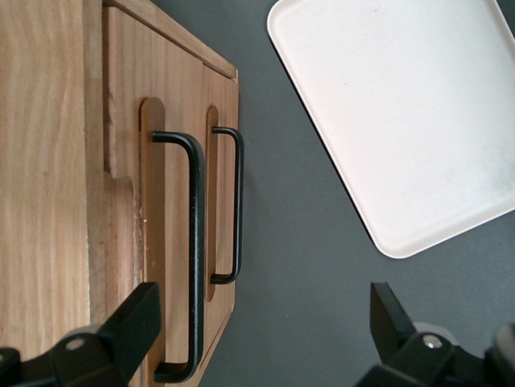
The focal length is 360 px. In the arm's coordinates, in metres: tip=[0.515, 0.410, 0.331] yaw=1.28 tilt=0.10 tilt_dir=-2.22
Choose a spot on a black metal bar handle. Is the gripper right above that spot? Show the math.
Black metal bar handle: at (168, 372)
Where the gripper would land: (302, 180)
Error right in the image ≈ -0.078 m
Error up in the image ≈ -0.094 m
Image right, in the arm's axes = (cos(yaw), sin(yaw)) = (cos(1.28), sin(1.28)) = (0.287, 0.958)
Image up, in the arm's axes = (-sin(yaw), cos(yaw)) = (-0.958, 0.287)
Move = error right · image right + error up · image up = -0.078 · (0.287, 0.958) + (-0.094) · (-0.958, 0.287) = (0.068, -0.102) m
Target = tip + move = (0.515, 0.410) + (0.068, -0.102) = (0.583, 0.308) m
Length of the move = √(0.068² + (-0.102)²) = 0.123 m
Lined up (within 0.02 m)? 0.123 ≥ 0.02, so no
